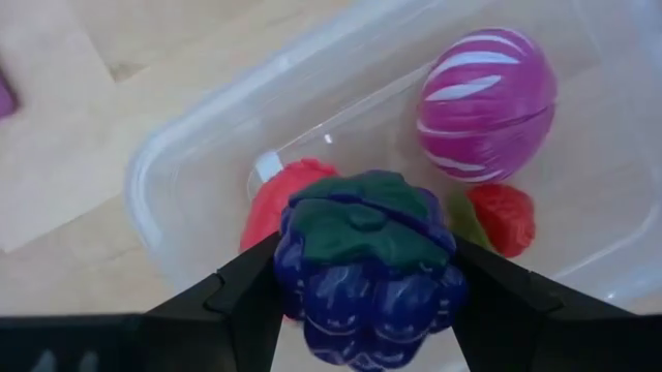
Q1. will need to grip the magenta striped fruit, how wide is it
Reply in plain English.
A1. About 47 mm, judging by the image.

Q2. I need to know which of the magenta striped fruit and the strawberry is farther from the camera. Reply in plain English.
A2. The strawberry is more distant.

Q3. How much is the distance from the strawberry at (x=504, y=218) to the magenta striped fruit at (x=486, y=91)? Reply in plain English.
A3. The distance is about 50 mm.

